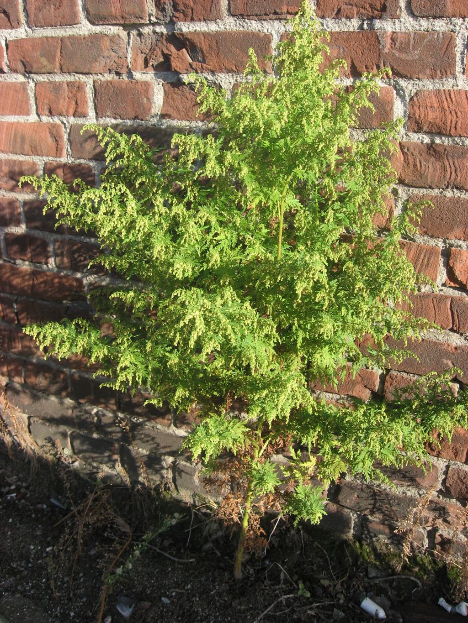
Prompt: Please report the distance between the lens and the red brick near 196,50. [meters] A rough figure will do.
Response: around 1.2m

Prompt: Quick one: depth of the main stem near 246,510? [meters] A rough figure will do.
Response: around 1.2m

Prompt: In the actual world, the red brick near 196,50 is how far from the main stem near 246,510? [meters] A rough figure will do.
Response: around 0.7m

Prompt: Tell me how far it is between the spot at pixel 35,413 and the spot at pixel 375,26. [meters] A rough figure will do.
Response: around 1.0m

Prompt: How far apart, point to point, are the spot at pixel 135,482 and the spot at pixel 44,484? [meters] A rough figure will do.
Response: around 0.2m

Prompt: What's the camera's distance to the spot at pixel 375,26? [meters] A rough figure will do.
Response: around 1.1m

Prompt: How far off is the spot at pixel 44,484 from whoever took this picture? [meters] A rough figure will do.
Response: around 1.6m

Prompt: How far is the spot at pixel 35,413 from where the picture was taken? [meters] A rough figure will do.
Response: around 1.6m

